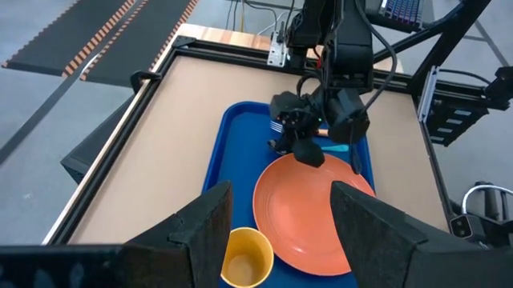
required lateral move for the cup located at x=248, y=262 ... Left
wrist cam up-down from the gripper axis to the cup located at x=248, y=262 ... Down 31.2 centimeters
the cup located at x=248, y=262 ahead of fingertips along the gripper's pointing direction ... 28.4 centimeters
